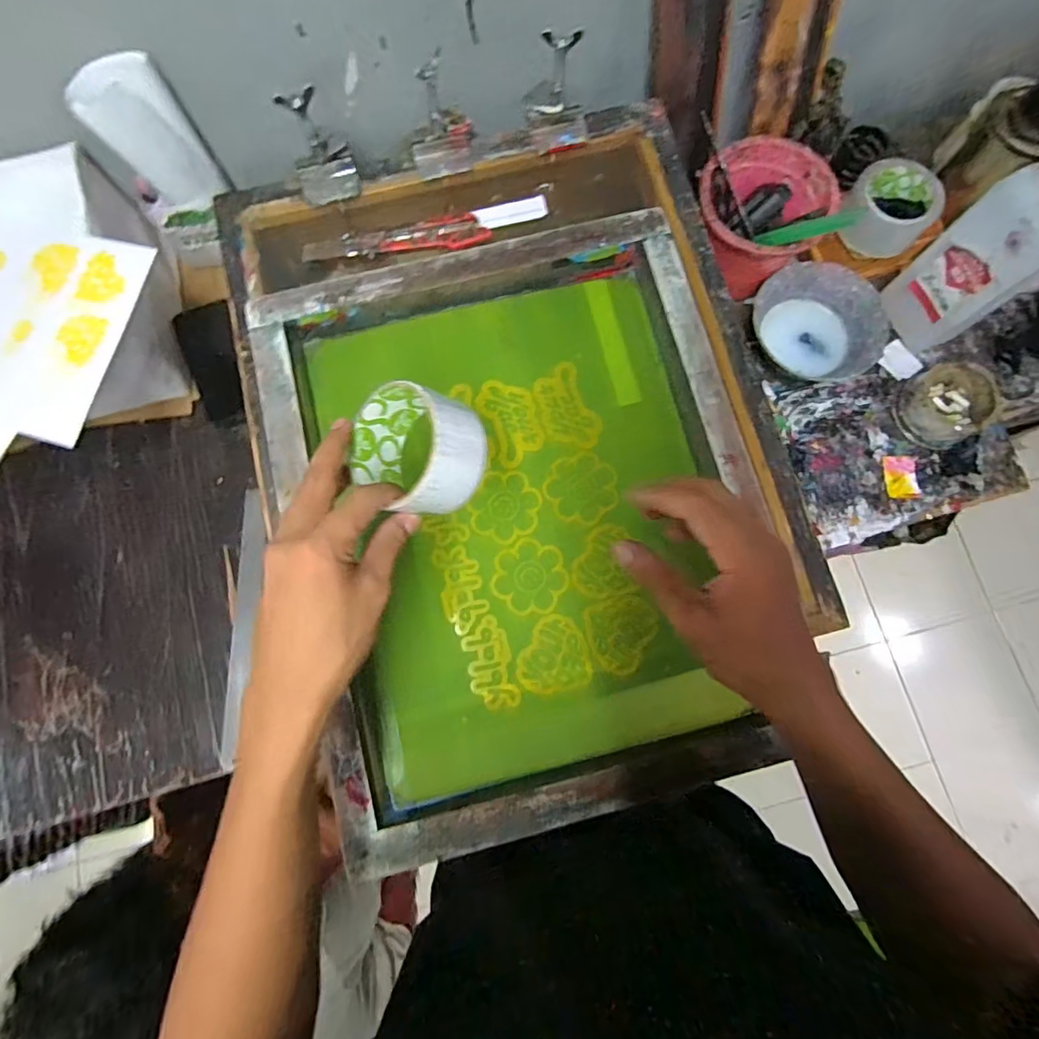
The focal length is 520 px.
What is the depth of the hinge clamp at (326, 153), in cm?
53.9
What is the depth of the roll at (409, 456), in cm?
34.6
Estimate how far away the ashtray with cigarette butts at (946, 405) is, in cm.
64.2
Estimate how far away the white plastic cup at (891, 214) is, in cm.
64.6
